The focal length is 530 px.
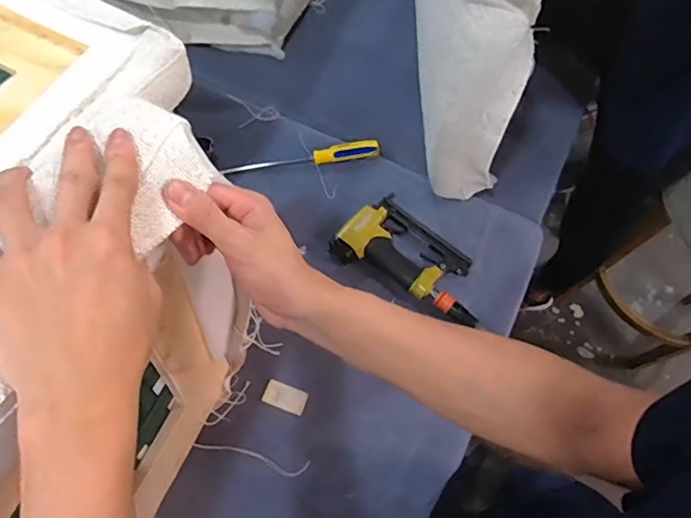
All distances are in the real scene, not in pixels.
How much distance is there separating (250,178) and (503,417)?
621mm

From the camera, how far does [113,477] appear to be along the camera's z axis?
265 mm

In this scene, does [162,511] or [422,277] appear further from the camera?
[422,277]

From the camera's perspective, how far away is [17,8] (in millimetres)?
602

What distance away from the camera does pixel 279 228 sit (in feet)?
1.331

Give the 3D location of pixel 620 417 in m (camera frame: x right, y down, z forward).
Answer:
(0.203, 0.117, 0.380)

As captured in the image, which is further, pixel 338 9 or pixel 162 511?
pixel 338 9

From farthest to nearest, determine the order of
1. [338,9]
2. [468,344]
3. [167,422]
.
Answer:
[338,9] > [167,422] > [468,344]

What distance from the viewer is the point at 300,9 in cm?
101.6

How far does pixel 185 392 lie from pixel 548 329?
50.09 inches

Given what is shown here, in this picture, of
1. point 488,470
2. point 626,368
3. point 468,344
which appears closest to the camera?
point 468,344

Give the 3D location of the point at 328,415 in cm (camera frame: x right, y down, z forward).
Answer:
(-2.4, 22.9, 75.5)

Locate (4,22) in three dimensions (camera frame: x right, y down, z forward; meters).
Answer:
(-0.378, -0.262, 0.599)

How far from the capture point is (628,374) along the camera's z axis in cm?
155.2

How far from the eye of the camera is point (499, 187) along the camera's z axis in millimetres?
907

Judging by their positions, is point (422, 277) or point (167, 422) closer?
point (167, 422)

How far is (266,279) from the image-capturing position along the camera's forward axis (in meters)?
0.382

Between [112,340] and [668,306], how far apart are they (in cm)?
174.7

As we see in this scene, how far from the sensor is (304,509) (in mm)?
701

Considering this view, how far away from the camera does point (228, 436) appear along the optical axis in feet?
2.394

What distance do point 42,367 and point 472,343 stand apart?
29.4 centimetres

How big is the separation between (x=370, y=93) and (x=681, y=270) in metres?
1.280

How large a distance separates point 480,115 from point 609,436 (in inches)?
16.95
